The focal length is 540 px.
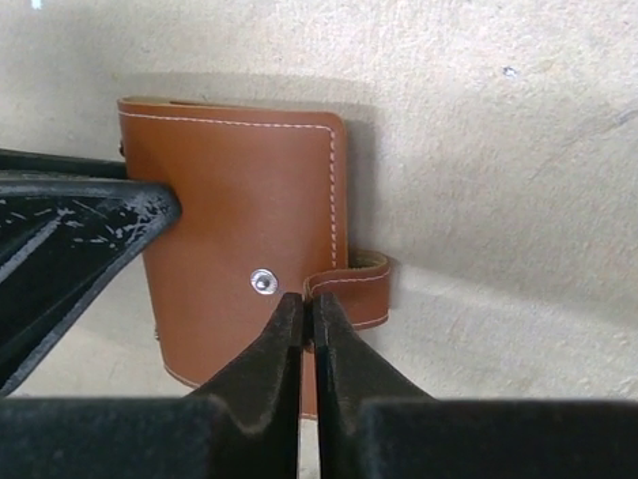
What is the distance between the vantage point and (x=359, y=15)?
0.14 metres

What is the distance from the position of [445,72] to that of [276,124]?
46 millimetres

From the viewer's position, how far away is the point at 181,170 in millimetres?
161

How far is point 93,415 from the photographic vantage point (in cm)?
3.3

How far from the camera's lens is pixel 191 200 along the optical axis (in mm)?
164

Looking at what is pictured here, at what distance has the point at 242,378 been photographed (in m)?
0.09

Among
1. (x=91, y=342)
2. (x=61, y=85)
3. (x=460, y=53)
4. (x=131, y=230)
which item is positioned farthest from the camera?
(x=91, y=342)

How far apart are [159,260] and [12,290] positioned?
0.160ft

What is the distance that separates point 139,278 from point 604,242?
166 mm

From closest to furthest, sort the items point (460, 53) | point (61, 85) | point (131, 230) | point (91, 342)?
point (460, 53) → point (131, 230) → point (61, 85) → point (91, 342)

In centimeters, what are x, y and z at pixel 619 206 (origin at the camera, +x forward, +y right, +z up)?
(13.2, 7.5, 0.8)

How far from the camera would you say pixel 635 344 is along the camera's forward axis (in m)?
0.15

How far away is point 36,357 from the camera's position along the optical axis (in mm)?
144

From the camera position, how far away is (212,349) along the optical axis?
18.5cm

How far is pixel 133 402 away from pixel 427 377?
0.512ft

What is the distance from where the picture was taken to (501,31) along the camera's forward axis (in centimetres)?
12.7

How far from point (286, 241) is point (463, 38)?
0.233 feet

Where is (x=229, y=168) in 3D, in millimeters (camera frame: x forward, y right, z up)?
(154, -26, 20)

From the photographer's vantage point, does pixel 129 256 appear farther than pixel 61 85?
No

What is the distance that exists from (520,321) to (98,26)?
16.0 cm

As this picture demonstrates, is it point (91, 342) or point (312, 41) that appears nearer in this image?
point (312, 41)

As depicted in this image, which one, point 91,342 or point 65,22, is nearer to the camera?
point 65,22

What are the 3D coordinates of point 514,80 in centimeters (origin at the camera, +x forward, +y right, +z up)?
(13.0, 4.8, 3.8)
